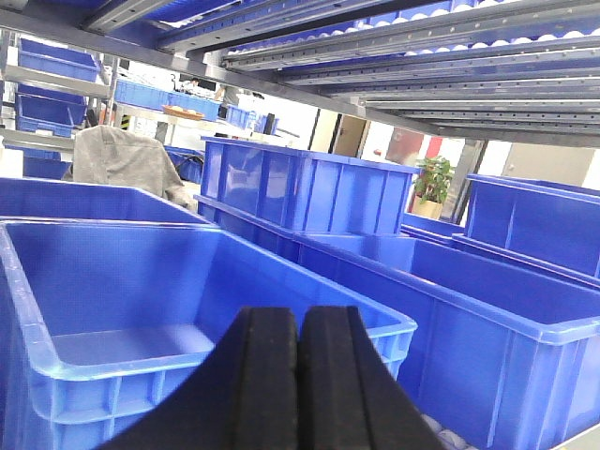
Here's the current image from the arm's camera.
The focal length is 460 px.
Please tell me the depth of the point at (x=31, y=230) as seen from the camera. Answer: approximately 58.5 cm
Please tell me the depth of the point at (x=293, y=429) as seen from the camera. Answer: approximately 7.4 cm
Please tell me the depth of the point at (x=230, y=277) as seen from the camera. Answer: approximately 67.7 cm
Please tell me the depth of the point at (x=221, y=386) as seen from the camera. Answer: approximately 8.4 cm
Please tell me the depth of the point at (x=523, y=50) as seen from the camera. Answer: approximately 69.1 cm
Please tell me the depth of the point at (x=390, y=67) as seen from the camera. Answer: approximately 91.8 cm
